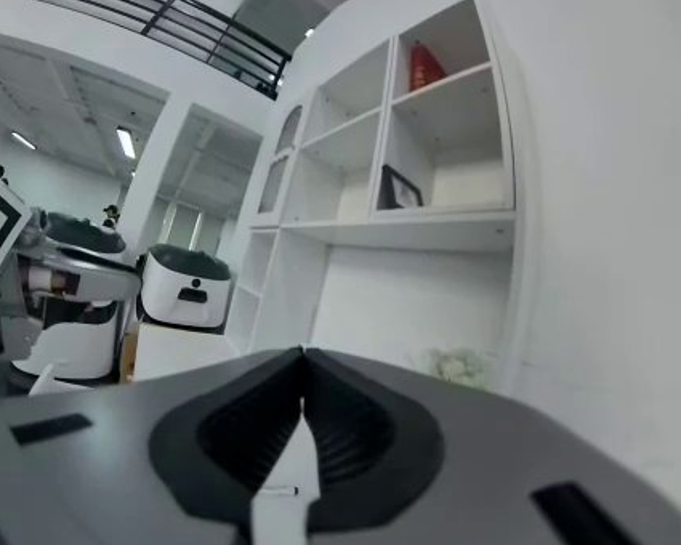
Operator: Tell me the distance from the viewpoint to pixel (103, 345).
(A) 266 millimetres (B) 509 millimetres (C) 972 millimetres (D) 140 millimetres
Robot: (C)
Operator: Tell me the distance from the viewpoint to pixel (348, 213).
(A) 1842 millimetres (B) 941 millimetres
Robot: (B)
Operator: Tell me the distance from the viewpoint to pixel (348, 430).
(A) 127 millimetres (B) 86 millimetres
Robot: (B)
Operator: Tell me the distance from the viewpoint to pixel (446, 181).
(A) 649 millimetres (B) 365 millimetres
Robot: (A)
Operator: Tell me the distance from the viewpoint to pixel (215, 167).
(A) 15678 millimetres (B) 33097 millimetres (C) 3518 millimetres (D) 7427 millimetres
Robot: (C)
Operator: Tell me the distance from the viewpoint to pixel (289, 225).
(A) 498 millimetres (B) 775 millimetres (C) 1205 millimetres (D) 1875 millimetres
Robot: (B)
